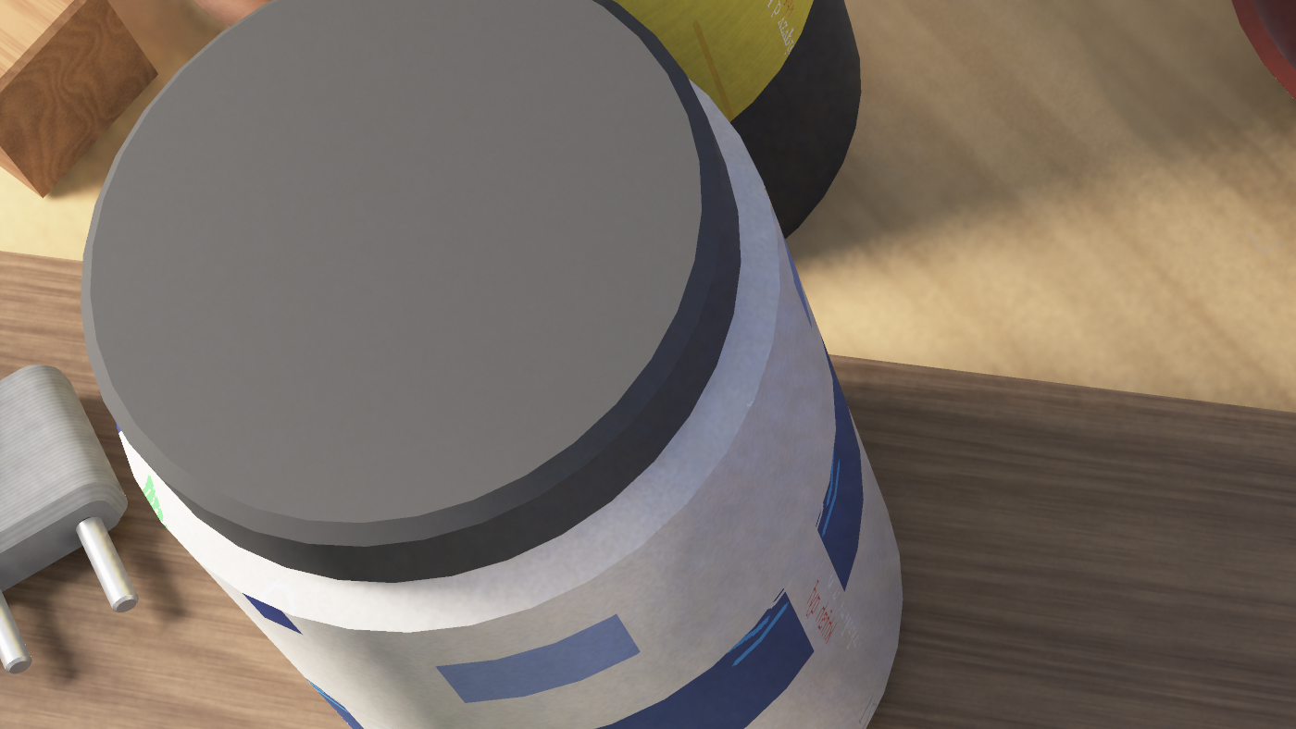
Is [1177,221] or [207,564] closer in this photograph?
[207,564]

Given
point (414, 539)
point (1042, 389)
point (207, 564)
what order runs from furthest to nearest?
1. point (1042, 389)
2. point (207, 564)
3. point (414, 539)

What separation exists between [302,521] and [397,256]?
0.109 feet

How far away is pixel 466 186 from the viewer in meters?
0.35

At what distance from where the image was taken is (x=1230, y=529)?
0.45 m

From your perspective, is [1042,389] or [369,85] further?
[1042,389]

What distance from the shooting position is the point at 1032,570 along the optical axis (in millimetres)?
457

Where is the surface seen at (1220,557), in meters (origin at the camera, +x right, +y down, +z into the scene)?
(0.084, 0.028, 0.451)

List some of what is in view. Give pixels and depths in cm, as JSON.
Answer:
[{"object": "jar", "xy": [489, 376], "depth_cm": 34.3}]

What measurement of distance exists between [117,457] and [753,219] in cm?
16.9

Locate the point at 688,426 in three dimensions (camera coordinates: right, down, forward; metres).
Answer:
(0.005, 0.007, 0.353)

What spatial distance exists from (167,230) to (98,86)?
166mm

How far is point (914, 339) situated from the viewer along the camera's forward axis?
0.48 m

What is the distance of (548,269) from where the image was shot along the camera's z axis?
0.35 m

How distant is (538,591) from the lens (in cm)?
35.2

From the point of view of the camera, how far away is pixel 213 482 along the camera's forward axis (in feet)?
1.13

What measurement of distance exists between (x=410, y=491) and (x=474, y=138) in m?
0.04

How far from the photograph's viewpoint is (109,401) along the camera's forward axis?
354mm
